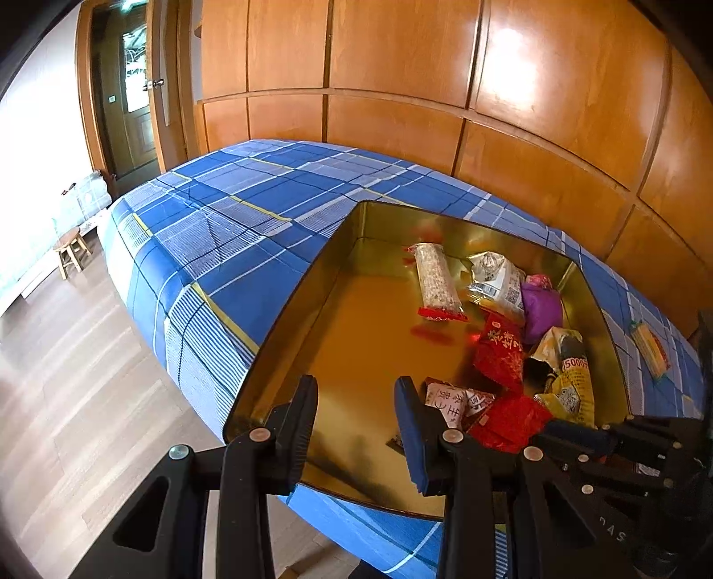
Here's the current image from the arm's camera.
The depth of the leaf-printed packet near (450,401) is 15.4 centimeters.
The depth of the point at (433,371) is 20.7 centimeters.
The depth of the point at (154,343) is 26.8 centimeters.
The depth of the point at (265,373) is 16.7 centimeters.
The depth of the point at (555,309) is 21.7 centimeters.
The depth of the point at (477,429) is 16.5 centimeters.
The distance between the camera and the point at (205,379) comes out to 21.1 centimeters.
